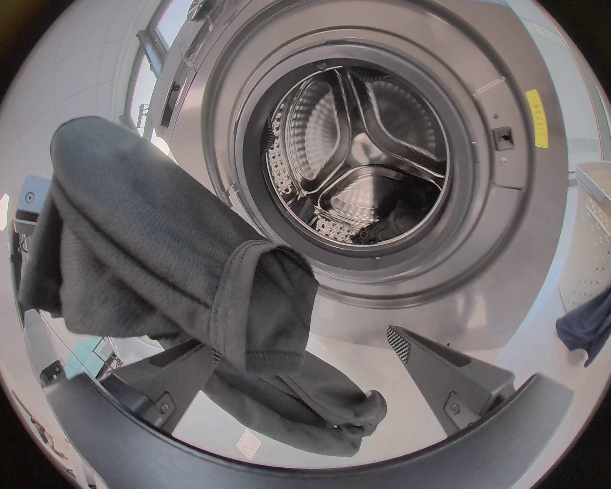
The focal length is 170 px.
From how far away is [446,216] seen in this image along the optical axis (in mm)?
169

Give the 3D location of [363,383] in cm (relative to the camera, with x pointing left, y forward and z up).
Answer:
(-15.6, 35.1, -38.0)

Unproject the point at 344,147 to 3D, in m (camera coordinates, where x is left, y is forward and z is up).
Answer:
(-0.102, 0.397, 0.257)

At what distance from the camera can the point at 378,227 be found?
15.48 inches

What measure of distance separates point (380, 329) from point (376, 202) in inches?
14.02

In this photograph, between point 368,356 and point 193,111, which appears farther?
point 368,356

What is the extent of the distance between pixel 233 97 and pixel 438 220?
0.333 meters

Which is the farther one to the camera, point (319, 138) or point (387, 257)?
point (319, 138)

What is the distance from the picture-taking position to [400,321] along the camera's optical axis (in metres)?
0.284

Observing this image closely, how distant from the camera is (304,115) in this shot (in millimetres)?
401

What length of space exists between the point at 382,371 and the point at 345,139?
2.061 ft

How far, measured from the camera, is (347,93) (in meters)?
0.314

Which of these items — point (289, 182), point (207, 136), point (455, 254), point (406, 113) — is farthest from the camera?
point (289, 182)

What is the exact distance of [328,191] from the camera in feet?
1.731

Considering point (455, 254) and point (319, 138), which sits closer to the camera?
point (455, 254)

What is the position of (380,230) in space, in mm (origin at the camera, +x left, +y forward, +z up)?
(-182, 384, 33)

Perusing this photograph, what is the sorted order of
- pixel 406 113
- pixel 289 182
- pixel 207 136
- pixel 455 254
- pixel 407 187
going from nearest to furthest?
pixel 455 254
pixel 207 136
pixel 406 113
pixel 407 187
pixel 289 182

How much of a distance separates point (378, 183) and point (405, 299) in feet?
1.068

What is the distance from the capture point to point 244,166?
0.234 meters

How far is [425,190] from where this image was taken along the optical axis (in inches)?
15.02

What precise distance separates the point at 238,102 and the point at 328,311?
17.18 inches

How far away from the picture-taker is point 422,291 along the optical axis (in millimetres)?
225

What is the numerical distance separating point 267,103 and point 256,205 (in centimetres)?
16.0
